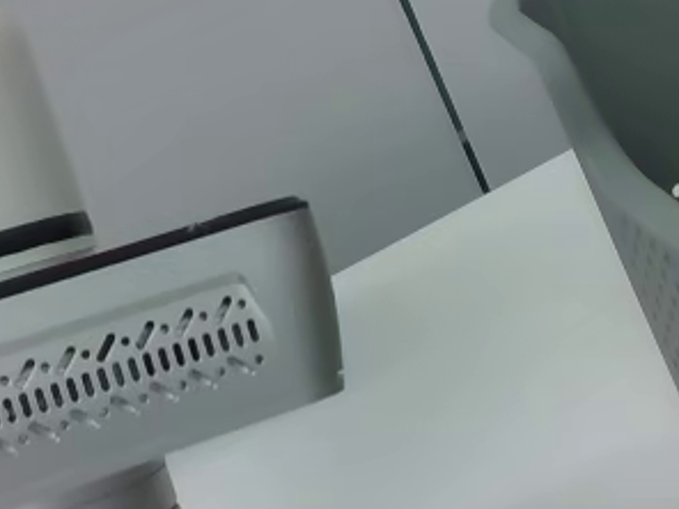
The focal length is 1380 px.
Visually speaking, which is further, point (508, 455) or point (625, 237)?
point (508, 455)

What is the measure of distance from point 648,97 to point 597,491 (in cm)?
15.0

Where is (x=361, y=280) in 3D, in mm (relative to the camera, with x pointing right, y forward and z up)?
(12, 750, -14)

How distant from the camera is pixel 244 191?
2.619 feet

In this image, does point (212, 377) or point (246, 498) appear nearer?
point (212, 377)

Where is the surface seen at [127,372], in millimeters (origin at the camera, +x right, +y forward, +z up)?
(-50, 325, -28)

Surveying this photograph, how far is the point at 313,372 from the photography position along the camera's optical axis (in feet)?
1.106

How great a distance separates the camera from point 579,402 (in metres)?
0.577

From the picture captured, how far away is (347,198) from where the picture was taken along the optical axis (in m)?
0.813

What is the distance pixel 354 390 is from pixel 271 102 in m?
0.201

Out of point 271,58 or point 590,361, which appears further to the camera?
point 271,58

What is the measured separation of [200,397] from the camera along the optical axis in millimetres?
330

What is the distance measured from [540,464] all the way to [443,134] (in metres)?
0.300

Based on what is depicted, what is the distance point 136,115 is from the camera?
768 millimetres

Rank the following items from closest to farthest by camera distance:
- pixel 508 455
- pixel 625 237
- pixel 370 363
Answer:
1. pixel 625 237
2. pixel 508 455
3. pixel 370 363

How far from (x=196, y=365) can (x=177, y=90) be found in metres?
0.459

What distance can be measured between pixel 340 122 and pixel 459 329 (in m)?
0.181

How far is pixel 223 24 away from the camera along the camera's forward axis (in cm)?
76.0

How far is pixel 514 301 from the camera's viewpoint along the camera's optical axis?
665 mm

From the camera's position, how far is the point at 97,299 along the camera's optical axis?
0.321 m

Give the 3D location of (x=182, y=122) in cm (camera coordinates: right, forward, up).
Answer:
(-8.8, 77.6, 7.4)

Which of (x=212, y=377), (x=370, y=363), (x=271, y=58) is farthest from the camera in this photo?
(x=271, y=58)

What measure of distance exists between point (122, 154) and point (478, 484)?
316mm
